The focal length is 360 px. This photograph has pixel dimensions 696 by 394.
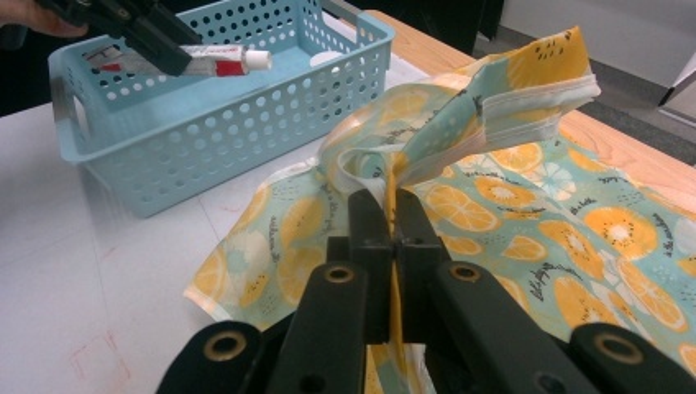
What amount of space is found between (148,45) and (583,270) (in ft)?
1.05

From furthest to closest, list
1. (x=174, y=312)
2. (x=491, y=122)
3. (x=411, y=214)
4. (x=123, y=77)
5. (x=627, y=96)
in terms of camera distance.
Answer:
(x=627, y=96), (x=123, y=77), (x=174, y=312), (x=491, y=122), (x=411, y=214)

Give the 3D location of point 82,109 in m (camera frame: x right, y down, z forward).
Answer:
(-0.261, -0.088, 0.350)

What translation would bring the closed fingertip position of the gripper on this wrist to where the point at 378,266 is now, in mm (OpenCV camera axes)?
(-2, 7, -32)

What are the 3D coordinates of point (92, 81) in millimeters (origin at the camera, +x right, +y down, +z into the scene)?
(-287, -132, 399)

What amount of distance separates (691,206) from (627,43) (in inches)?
52.50

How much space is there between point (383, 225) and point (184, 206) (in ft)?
0.92

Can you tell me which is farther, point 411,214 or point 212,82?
point 212,82

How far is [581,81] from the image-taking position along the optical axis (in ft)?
0.36

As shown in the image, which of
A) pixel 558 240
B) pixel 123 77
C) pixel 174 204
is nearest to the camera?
pixel 558 240

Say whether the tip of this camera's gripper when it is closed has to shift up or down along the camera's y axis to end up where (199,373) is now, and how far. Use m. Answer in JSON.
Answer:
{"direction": "down", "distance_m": 0.018}

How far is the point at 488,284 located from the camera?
0.07 m

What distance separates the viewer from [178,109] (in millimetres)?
425

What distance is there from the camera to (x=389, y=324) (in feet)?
0.27

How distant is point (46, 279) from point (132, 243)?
66mm

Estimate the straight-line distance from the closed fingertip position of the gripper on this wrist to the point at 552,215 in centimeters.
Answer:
19.7

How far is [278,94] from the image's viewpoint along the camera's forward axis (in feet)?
0.99

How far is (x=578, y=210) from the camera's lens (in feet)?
0.89

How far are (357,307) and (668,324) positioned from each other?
253mm

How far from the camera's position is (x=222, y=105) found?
280 mm

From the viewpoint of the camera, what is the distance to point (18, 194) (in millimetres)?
349

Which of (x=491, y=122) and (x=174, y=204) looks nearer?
(x=491, y=122)

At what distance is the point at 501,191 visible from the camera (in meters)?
0.27

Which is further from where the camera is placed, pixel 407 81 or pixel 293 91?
pixel 407 81

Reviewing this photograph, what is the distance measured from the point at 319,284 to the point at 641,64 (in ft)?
5.52

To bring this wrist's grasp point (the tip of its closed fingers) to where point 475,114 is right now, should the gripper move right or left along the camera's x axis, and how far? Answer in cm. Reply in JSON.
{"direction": "right", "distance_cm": 3.3}

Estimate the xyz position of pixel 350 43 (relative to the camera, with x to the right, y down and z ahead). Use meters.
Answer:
(0.004, -0.175, 0.403)
